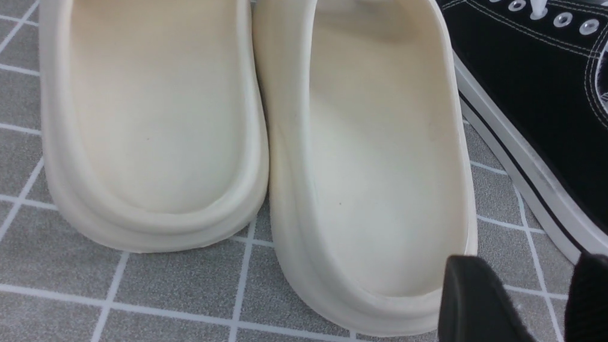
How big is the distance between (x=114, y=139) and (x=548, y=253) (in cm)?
21.7

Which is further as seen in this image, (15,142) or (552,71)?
(552,71)

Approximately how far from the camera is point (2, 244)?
214 mm

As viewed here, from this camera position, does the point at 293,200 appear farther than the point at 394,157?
No

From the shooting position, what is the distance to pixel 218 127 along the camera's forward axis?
24.6 cm

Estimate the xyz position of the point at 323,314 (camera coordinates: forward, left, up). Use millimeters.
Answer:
(215, -8, -56)

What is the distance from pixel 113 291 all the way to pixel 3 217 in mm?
55

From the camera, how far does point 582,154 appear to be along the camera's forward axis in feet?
0.868

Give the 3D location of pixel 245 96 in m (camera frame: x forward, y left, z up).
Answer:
(0.248, 0.027, 0.034)

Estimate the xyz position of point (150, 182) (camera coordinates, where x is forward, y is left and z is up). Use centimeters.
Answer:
(22.5, 6.3, -0.5)

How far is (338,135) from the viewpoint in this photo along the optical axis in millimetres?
271

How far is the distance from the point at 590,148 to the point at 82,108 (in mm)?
234

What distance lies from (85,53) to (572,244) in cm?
25.3

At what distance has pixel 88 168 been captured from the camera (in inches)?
8.06

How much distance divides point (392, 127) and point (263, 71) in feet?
0.242

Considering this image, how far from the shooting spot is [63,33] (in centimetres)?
22.7

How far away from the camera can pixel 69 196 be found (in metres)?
0.211

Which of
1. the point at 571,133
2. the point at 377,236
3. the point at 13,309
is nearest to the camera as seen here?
the point at 13,309

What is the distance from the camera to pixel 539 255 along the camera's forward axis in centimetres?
27.4

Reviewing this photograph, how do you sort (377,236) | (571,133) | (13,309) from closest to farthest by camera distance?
(13,309) → (377,236) → (571,133)

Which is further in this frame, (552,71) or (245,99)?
(552,71)

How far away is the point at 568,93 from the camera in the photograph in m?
0.275

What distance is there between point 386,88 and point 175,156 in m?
0.128
